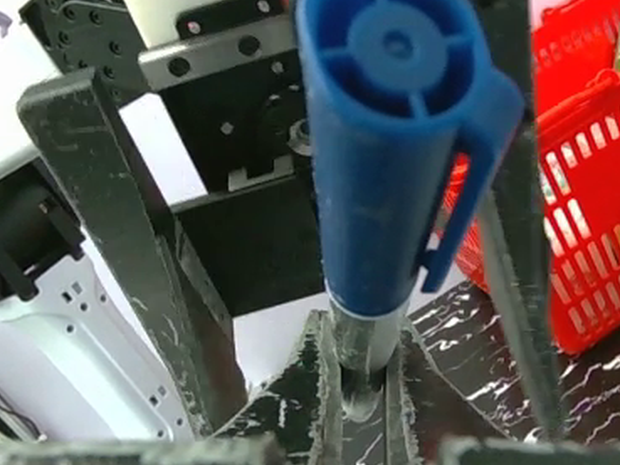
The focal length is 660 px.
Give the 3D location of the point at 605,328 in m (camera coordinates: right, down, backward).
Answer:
(0.284, 0.092, -0.604)

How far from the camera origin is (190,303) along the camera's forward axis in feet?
0.603

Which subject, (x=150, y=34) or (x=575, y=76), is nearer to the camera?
(x=150, y=34)

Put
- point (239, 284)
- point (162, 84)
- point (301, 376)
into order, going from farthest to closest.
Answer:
point (239, 284) → point (162, 84) → point (301, 376)

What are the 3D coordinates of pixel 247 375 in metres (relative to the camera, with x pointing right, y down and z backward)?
(-0.081, 0.190, -0.885)

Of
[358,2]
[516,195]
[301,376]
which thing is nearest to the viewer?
[358,2]

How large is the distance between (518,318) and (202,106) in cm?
11.0

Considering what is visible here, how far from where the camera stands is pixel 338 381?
4.27 inches

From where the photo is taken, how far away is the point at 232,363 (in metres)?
0.205

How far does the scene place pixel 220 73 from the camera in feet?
0.640

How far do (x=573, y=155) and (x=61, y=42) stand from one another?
40.5cm

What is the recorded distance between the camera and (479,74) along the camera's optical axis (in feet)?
0.175

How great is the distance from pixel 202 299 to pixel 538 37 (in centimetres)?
72.5

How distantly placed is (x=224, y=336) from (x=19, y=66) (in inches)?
7.75

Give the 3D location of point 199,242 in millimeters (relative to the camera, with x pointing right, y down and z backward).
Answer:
(-35, 3, -213)

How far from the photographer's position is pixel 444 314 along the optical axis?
80.9 cm

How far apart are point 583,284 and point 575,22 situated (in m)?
0.393

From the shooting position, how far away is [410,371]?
104mm

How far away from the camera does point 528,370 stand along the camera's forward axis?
16.2 cm

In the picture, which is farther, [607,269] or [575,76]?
[575,76]

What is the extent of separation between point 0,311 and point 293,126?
0.358 meters

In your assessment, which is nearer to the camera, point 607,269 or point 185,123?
point 185,123

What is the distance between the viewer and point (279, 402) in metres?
0.095
